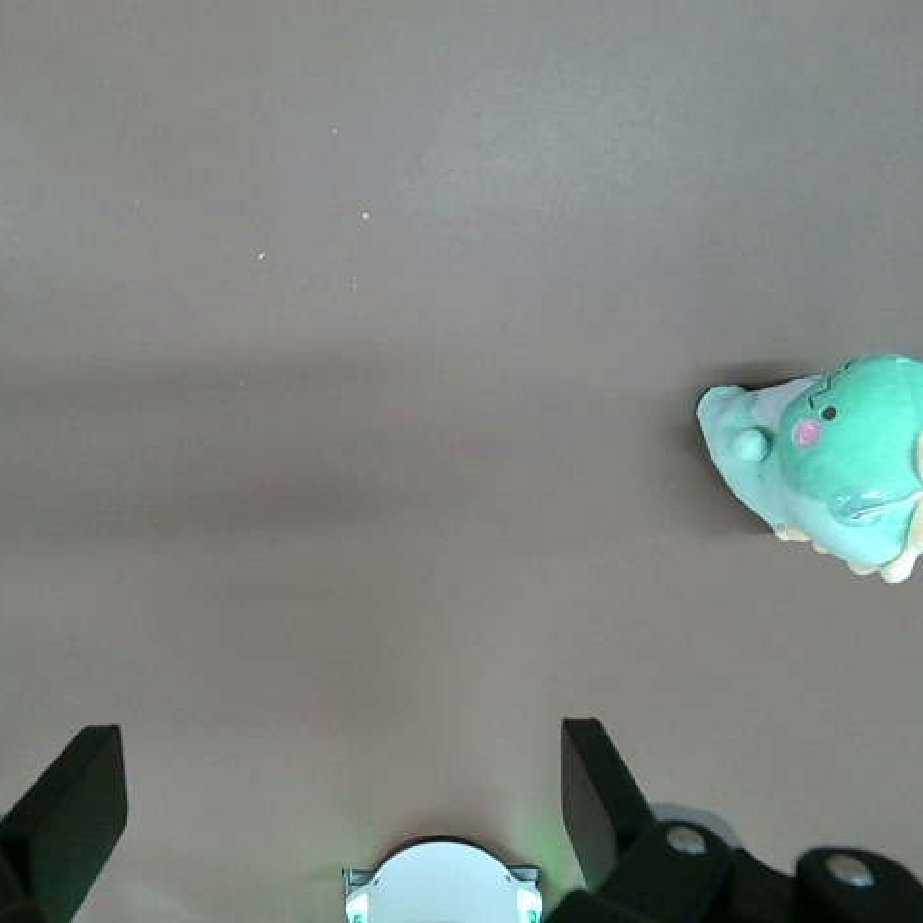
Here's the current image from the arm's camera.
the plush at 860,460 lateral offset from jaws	Right: 27.1 centimetres.
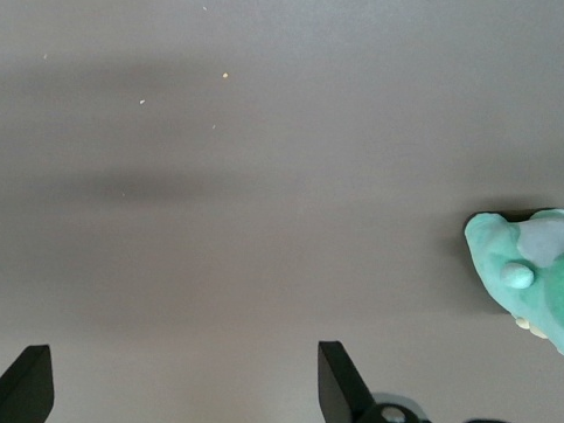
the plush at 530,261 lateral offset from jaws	Right: 28.2 centimetres.
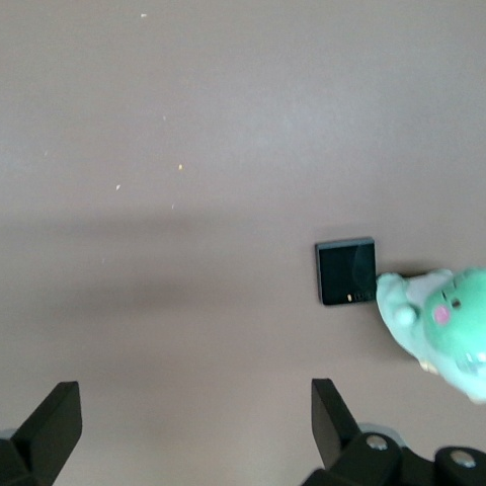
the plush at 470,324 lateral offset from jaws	Right: 23.2 centimetres.
